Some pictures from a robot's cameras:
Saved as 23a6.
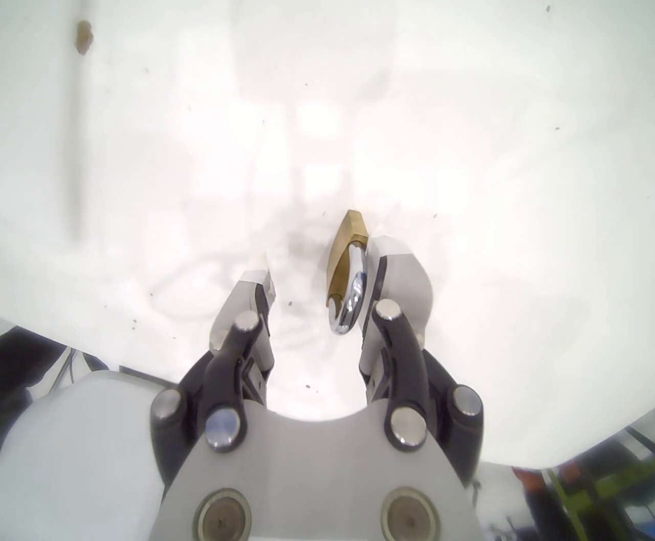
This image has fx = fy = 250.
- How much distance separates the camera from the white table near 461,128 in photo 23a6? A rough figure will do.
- About 12 cm.
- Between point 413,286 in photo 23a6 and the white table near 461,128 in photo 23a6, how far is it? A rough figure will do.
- About 9 cm.
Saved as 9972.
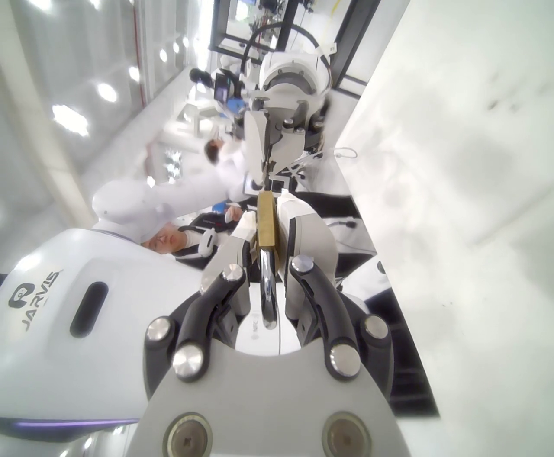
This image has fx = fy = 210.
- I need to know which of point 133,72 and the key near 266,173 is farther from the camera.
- Point 133,72.
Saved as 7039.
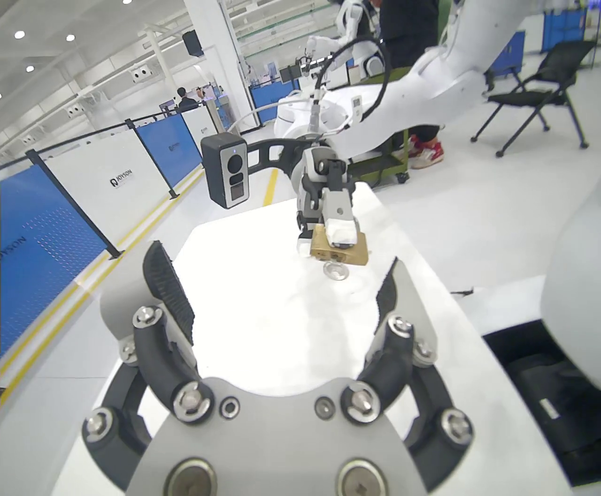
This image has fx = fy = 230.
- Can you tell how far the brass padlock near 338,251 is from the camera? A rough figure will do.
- About 17 cm.
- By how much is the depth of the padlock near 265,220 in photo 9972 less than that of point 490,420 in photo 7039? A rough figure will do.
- 10 cm.
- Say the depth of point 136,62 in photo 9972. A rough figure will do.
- About 402 cm.
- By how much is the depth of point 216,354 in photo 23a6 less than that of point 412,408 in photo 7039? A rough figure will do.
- 15 cm.
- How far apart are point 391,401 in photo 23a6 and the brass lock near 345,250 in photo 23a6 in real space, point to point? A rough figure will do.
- About 6 cm.
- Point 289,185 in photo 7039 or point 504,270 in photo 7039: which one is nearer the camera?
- Point 504,270 in photo 7039.
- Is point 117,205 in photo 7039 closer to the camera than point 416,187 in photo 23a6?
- No.
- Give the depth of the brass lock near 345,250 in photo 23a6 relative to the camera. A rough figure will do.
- About 11 cm.
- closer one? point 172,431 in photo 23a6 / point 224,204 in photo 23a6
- Point 172,431 in photo 23a6.
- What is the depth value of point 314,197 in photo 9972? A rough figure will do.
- About 111 cm.
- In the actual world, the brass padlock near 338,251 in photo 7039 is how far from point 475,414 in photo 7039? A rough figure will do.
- About 24 cm.
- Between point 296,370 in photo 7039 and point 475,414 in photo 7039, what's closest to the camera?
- Point 475,414 in photo 7039.
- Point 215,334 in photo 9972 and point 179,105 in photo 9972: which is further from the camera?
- Point 179,105 in photo 9972.
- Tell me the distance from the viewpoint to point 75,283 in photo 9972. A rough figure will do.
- About 25 cm.
